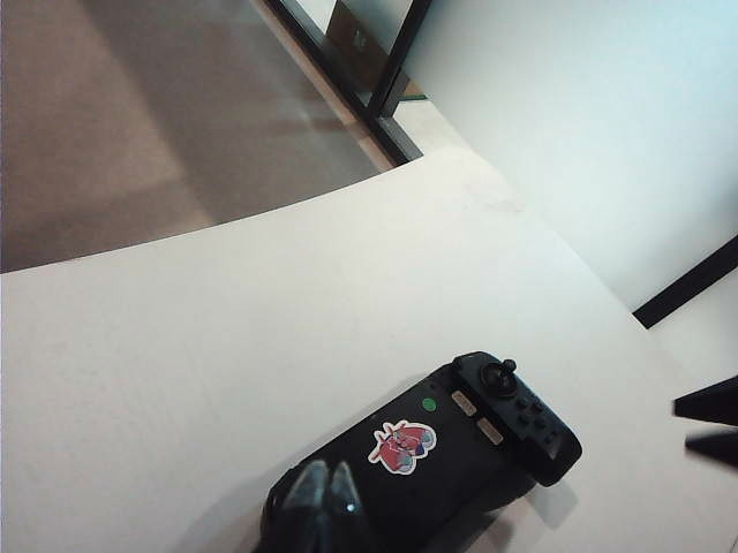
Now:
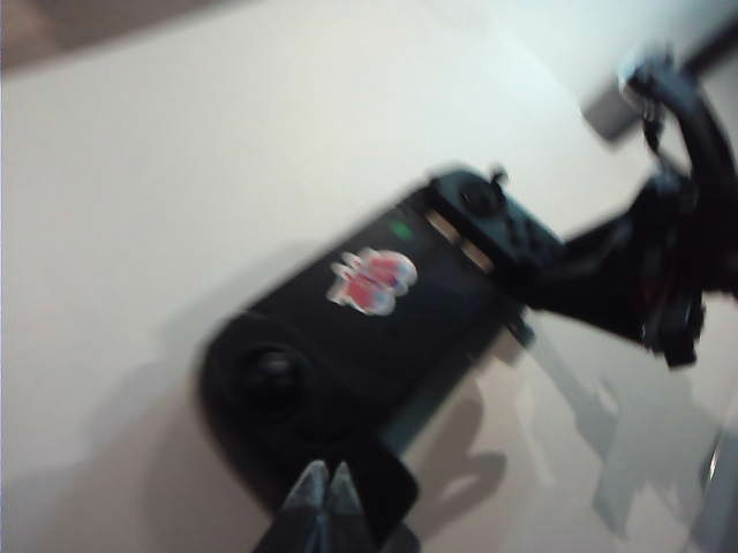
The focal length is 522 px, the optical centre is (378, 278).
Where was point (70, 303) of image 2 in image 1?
[189, 385]
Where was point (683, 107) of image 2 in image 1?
moved
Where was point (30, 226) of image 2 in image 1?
[174, 332]
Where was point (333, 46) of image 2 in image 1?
[393, 226]
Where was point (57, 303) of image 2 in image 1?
[181, 384]
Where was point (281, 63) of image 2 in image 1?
[353, 237]
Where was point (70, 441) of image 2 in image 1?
[172, 476]
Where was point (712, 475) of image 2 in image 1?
out of view
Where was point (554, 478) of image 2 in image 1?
out of view
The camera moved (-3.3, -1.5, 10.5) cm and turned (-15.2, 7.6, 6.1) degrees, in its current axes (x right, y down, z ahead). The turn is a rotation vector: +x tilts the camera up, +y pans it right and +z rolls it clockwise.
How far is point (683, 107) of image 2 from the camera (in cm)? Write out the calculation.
Match in image 1: it moved, so can't triangulate
Depth by eye ≈ 22.5 cm
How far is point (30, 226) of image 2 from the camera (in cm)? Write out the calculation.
Match in image 1: (174, 332)
Lens distortion: small
Corrected for the turn = (174, 332) rotated by (15.2, -7.6, -6.1) degrees = (88, 219)
Parallax in x = 88 - 30 = 58 px
Pixels from centre = 88 - 378 = -290 px
Depth = (focal length × move right - pixels from centre × move ahead) / parallax = (522 × (-3.3) - (-290) × 10.5) / 58 = (-1722.6 - (-3045)) / 58 = 1322.4 / 58 = 22.8 cm
